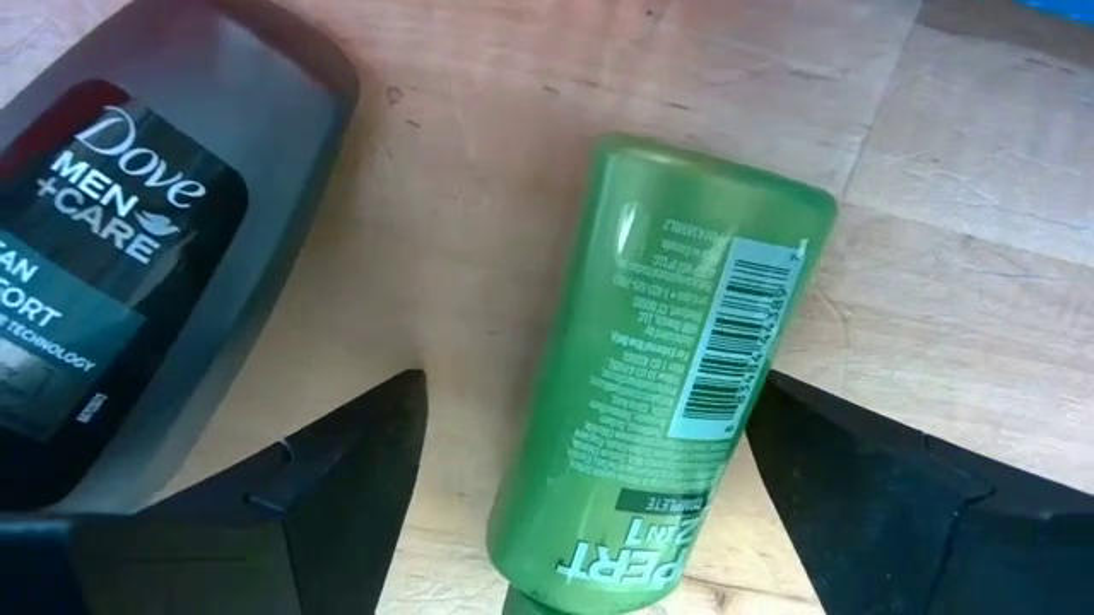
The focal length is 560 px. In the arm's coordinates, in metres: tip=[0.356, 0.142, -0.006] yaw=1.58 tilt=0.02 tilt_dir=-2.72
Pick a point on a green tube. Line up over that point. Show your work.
Green tube: pixel (674, 393)
Spot straight below the gripper: (599, 403)
Offset right in the picture ~ 0.008 m
Offset up in the picture ~ 0.016 m
Picture right, in the arm's axes = (cos(yaw), sin(yaw)) = (cos(1.58), sin(1.58)) = (-0.009, 1.000)
Picture up, in the arm's axes = (-sin(yaw), cos(yaw)) = (-1.000, -0.009)
Move = offset right * picture right + offset up * picture up = 0.008 * (-0.009, 1.000) + 0.016 * (-1.000, -0.009) = (-0.016, 0.008) m
Target = tip + move = (0.356, 0.142) + (-0.016, 0.008) = (0.340, 0.150) m
Distance to move = sqrt((-0.016)**2 + 0.008**2) = 0.018 m
Lined up before the move (within 0.02 m)? 0.018 < 0.02, so yes
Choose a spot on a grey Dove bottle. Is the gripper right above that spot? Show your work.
Grey Dove bottle: pixel (139, 222)
Spot straight below the gripper: (599, 403)
Offset right in the picture ~ -0.063 m
Offset up in the picture ~ 0.041 m
Picture right, in the arm's axes = (cos(yaw), sin(yaw)) = (cos(1.58), sin(1.58)) = (-0.009, 1.000)
Picture up, in the arm's axes = (-sin(yaw), cos(yaw)) = (-1.000, -0.009)
Move = offset right * picture right + offset up * picture up = -0.063 * (-0.009, 1.000) + 0.041 * (-1.000, -0.009) = (-0.040, -0.063) m
Target = tip + move = (0.356, 0.142) + (-0.040, -0.063) = (0.316, 0.079) m
Distance to move = sqrt((-0.040)**2 + (-0.063)**2) = 0.075 m
Lined up (within 0.02 m)? 0.075 >= 0.02, so no
